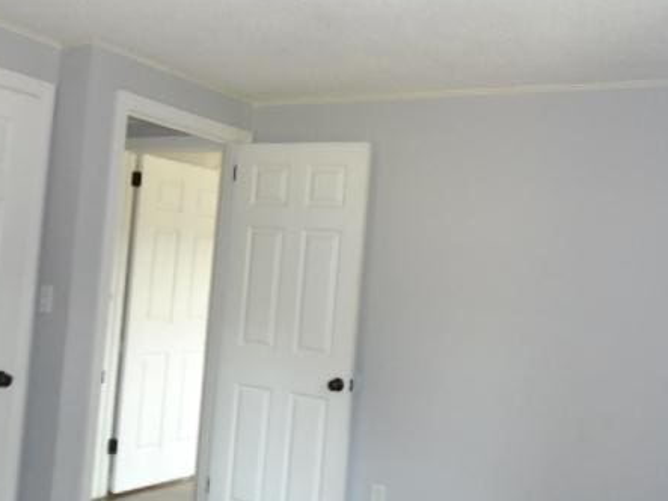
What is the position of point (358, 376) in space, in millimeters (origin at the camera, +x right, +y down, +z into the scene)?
(122, 620, 3390)

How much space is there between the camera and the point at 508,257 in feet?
9.95

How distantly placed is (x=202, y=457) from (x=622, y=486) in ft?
6.93

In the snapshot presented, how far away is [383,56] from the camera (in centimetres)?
280

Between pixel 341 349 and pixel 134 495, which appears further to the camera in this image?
pixel 134 495

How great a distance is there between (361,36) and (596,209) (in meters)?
1.22

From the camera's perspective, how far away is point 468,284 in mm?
3122

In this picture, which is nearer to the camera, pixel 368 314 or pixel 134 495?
pixel 368 314

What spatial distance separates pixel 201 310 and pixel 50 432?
192 centimetres

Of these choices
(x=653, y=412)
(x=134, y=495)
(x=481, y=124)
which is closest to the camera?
(x=653, y=412)

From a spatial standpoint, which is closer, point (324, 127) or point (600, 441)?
point (600, 441)

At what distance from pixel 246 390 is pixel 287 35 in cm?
180

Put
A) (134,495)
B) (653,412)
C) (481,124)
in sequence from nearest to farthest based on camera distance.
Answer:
(653,412), (481,124), (134,495)

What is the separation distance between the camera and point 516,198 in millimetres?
3034

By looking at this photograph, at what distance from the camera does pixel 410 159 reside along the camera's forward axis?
3321 millimetres

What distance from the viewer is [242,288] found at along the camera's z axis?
11.8ft

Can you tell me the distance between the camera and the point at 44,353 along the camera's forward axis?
2.97m

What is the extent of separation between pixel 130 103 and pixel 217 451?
1.79 m

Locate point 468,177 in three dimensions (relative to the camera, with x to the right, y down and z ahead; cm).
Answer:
(62, -34, 316)

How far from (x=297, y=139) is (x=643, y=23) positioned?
1916 millimetres

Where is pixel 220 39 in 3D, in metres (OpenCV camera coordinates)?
(-0.45, -0.84, 2.78)

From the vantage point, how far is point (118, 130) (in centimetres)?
306

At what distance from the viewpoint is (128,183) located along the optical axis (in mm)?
4380
